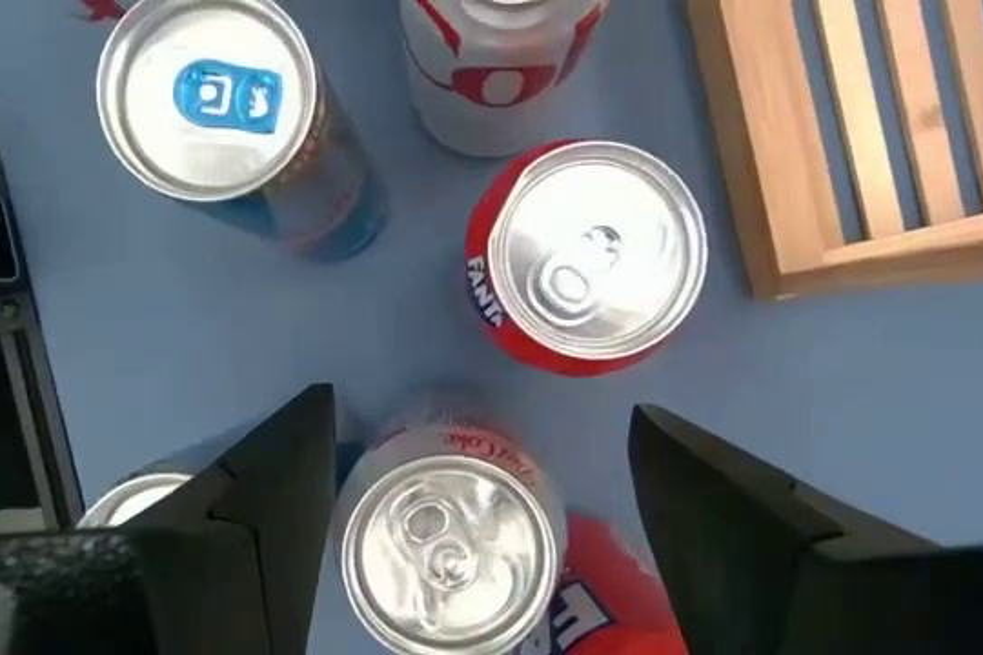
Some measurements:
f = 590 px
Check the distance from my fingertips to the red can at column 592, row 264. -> 0.057 m.
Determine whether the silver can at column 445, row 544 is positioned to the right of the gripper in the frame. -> No.
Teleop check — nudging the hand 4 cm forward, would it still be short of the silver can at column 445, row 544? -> No.
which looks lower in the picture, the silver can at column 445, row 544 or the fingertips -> The silver can at column 445, row 544.
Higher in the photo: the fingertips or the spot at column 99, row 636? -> The fingertips.
